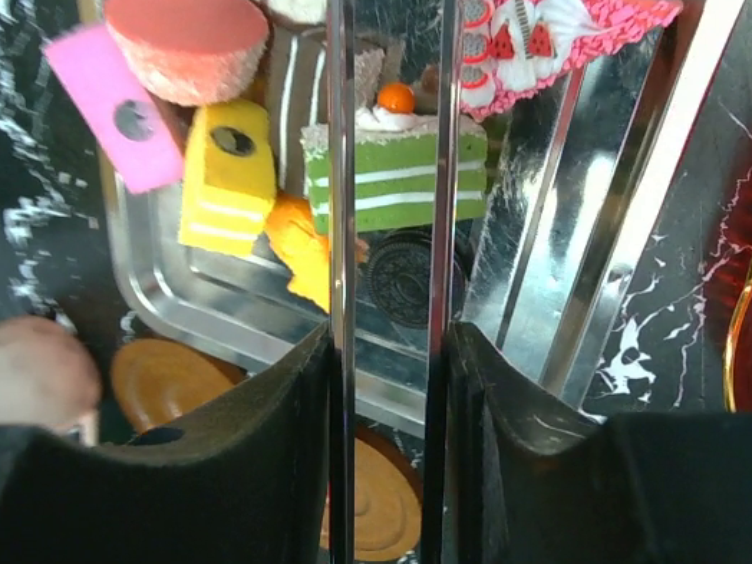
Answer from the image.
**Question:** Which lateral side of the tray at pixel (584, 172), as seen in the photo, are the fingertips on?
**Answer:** Left.

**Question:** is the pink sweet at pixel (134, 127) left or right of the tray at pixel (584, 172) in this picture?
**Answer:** Left.

